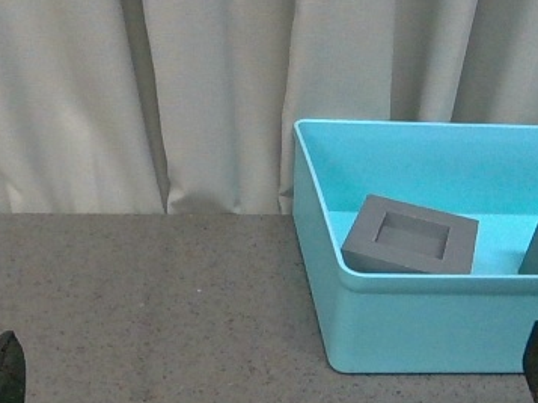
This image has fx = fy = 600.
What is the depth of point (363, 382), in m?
0.443
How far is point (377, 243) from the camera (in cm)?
45.9
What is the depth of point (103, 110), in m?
0.558
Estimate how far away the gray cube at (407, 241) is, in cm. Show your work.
Real size ≈ 8.7 cm
Endpoints: (352, 230), (471, 254)
Size in the image = √((471 − 352)² + (254 − 230)²) = 121 px
Distance from the camera = focal length × real size / size in the image = 600 × 8.7 / 121 = 43.1 cm
